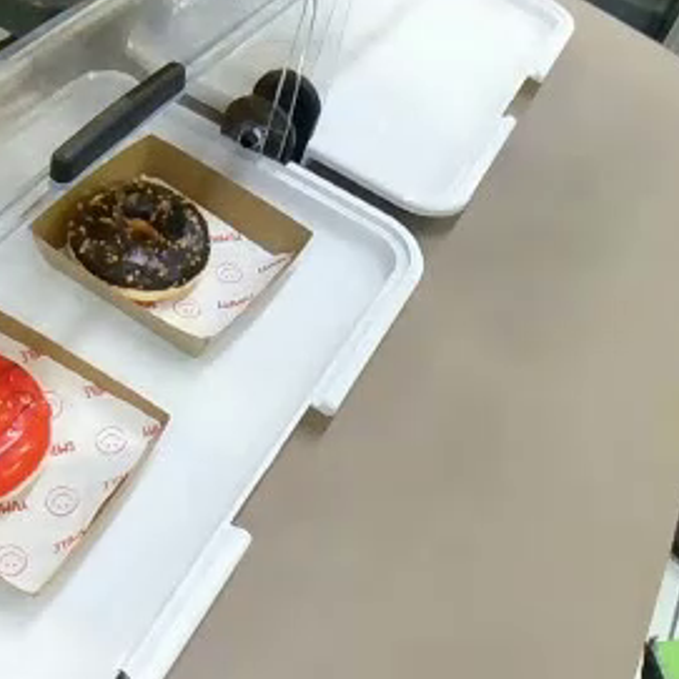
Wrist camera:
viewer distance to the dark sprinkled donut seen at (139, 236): 56 centimetres.
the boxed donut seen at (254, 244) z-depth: 61 centimetres.
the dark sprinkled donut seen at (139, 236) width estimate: 9 centimetres.
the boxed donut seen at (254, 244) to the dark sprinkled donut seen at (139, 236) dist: 9 centimetres.
